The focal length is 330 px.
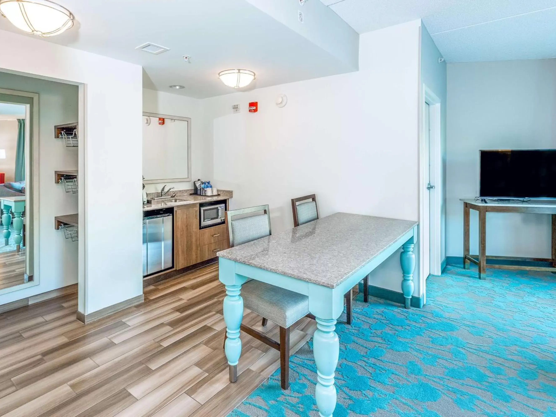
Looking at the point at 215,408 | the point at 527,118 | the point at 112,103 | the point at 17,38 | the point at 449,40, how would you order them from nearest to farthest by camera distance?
the point at 215,408 < the point at 17,38 < the point at 112,103 < the point at 449,40 < the point at 527,118

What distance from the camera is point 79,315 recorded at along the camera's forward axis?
2681 mm

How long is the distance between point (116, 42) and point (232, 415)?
8.30 ft

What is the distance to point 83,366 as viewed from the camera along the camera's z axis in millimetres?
2072

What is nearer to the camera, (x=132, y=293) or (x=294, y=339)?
(x=294, y=339)

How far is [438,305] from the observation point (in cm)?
291

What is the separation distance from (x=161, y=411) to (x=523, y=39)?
429 centimetres

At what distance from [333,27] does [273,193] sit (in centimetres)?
186

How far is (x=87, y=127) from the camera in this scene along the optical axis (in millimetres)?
2560

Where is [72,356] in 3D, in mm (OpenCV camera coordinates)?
(-1365, 982, 2180)

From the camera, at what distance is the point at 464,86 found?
13.1ft

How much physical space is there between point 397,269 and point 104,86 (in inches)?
117

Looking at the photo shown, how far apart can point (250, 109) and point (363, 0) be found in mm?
1826

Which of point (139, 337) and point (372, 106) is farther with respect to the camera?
point (372, 106)

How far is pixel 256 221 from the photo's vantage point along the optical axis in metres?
2.26

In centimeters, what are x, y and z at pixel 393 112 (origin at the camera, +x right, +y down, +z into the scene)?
(102, -86, 288)

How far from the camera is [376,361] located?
208 centimetres

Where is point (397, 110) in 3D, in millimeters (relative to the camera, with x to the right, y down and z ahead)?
(1052, -860, 2852)

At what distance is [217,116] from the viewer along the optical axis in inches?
172

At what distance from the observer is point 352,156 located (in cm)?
316

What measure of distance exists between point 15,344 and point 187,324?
1.18 meters

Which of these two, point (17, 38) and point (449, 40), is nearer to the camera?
point (17, 38)

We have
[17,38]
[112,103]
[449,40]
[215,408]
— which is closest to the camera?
[215,408]
